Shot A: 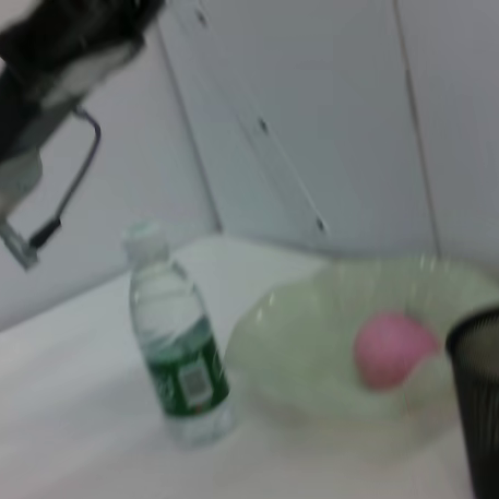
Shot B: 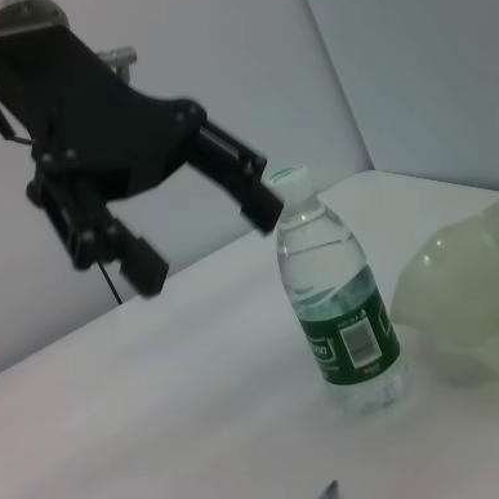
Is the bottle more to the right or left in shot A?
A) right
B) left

B

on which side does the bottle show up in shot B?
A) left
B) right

B

